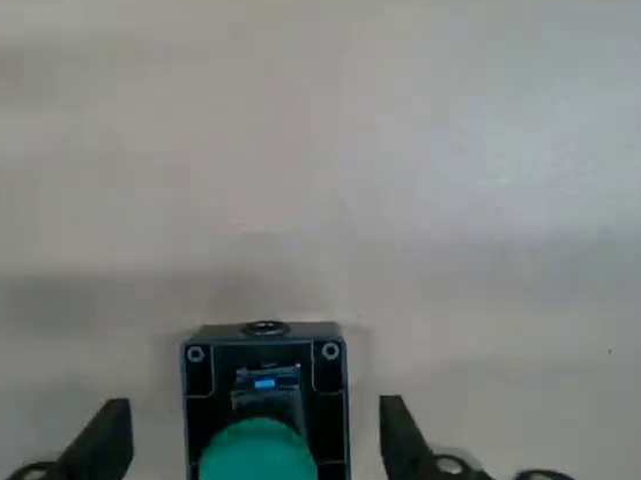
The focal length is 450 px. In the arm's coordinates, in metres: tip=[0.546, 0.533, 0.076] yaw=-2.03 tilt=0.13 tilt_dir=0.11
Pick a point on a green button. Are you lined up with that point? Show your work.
Green button: pixel (258, 467)
Spot straight below the gripper: (270, 374)
Offset right in the picture ≈ -0.002 m
Offset up in the picture ≈ -0.025 m
Picture right, in the arm's axes = (cos(yaw), sin(yaw)) = (cos(-2.03), sin(-2.03)) = (-0.443, -0.896)
Picture up, in the arm's axes = (-sin(yaw), cos(yaw)) = (0.896, -0.443)
Move = offset right · picture right + offset up · picture up = -0.002 · (-0.443, -0.896) + (-0.025) · (0.896, -0.443) = (-0.022, 0.013) m
Target = tip + move = (0.546, 0.533) + (-0.022, 0.013) = (0.524, 0.546) m
Distance to move = √((-0.022)² + 0.013²) = 0.026 m
Lined up (within 0.02 m)? 0.026 ≥ 0.02, so no
